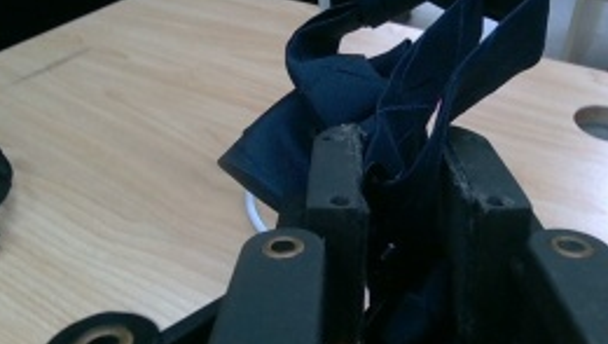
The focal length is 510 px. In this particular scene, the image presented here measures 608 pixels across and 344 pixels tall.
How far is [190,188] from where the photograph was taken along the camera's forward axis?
355mm

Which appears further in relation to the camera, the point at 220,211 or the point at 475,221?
the point at 220,211

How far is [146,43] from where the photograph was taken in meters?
0.528

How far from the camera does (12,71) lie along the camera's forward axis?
1.650ft

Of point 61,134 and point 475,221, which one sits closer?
point 475,221

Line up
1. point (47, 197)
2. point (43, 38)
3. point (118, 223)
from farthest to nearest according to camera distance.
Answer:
1. point (43, 38)
2. point (47, 197)
3. point (118, 223)

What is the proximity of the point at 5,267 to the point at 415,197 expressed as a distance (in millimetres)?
299

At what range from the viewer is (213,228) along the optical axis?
12.82 inches

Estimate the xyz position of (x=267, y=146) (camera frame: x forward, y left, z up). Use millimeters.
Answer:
(129, 9, 7)

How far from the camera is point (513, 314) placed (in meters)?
0.077

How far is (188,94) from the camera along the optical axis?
1.466ft

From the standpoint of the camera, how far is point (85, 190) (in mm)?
363

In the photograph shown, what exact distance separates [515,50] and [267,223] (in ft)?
0.792

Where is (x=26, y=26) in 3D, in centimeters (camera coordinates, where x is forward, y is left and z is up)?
(117.6, 61.1, 32.4)

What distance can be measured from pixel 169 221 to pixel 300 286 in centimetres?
28.3

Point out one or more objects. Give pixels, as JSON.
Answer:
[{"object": "dark navy bow tie", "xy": [412, 83]}]

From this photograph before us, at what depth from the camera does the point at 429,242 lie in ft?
0.304

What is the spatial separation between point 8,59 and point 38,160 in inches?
7.43
